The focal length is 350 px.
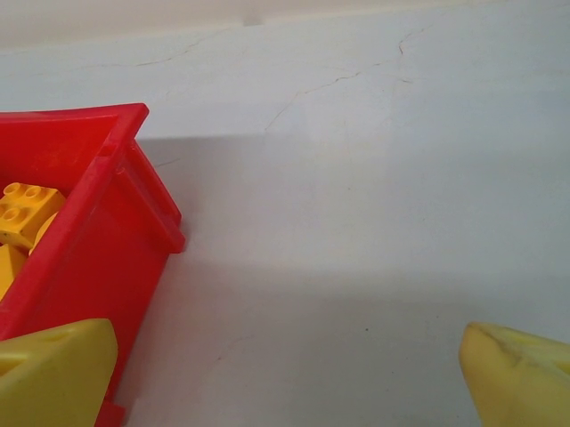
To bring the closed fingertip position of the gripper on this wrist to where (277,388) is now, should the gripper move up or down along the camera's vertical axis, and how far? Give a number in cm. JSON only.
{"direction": "down", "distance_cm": 4.2}

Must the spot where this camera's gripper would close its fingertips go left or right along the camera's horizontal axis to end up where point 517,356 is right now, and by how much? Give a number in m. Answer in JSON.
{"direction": "right", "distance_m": 0.048}

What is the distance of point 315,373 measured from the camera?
152 mm

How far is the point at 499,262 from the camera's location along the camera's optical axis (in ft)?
0.56

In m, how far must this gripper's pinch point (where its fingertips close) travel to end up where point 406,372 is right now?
0.08

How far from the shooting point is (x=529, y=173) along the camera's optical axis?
20.3 centimetres

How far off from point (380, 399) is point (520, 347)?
0.271 feet

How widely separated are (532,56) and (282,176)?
0.23m

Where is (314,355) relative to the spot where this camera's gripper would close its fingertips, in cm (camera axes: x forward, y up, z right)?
(6.3, -3.0, 1.3)

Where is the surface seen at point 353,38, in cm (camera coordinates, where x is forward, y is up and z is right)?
(34.1, 17.2, 6.8)

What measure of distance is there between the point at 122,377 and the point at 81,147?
11.9cm

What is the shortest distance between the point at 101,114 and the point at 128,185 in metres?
0.04

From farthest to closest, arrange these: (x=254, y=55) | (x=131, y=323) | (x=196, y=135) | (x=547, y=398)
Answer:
1. (x=254, y=55)
2. (x=196, y=135)
3. (x=131, y=323)
4. (x=547, y=398)

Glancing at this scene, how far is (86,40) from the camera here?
1.476ft

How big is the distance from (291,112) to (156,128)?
0.375 ft

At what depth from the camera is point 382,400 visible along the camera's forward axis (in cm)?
14.2

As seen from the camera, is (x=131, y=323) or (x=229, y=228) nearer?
(x=131, y=323)

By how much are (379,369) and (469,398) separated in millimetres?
35

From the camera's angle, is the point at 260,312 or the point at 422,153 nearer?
the point at 260,312

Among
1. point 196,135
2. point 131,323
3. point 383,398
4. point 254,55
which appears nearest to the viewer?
point 383,398

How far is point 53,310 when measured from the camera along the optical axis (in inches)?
4.77

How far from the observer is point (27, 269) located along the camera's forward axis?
0.11m

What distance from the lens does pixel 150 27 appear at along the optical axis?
0.44m

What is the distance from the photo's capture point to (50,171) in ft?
0.67

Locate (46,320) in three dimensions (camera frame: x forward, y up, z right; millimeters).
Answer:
(118, -36, -80)

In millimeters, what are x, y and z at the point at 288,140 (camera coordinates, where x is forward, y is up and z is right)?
(256, 53, 3)

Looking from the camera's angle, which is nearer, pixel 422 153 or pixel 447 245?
pixel 447 245
